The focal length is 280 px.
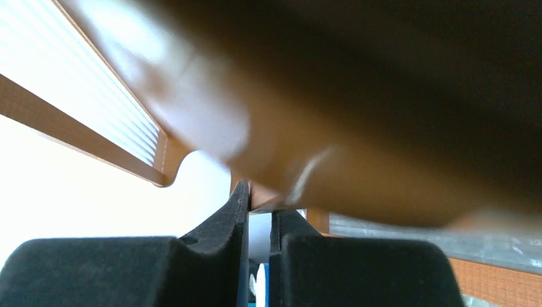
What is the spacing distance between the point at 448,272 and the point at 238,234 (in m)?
0.061

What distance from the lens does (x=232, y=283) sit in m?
0.075

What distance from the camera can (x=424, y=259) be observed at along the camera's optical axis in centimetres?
3.2

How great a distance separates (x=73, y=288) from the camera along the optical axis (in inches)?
1.17

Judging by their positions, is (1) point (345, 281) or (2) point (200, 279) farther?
(2) point (200, 279)

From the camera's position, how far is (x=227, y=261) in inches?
2.66

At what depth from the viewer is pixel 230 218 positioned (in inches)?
3.63

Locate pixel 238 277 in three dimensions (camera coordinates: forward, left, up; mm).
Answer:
(84, 11, -38)

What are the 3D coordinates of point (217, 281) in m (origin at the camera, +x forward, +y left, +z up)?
(0.057, 0.012, -0.027)

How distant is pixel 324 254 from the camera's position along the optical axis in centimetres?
3.3

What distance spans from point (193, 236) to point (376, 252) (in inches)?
2.26

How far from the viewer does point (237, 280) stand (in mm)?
82

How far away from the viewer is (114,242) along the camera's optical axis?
0.034 metres

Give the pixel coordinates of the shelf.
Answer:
[383,128]
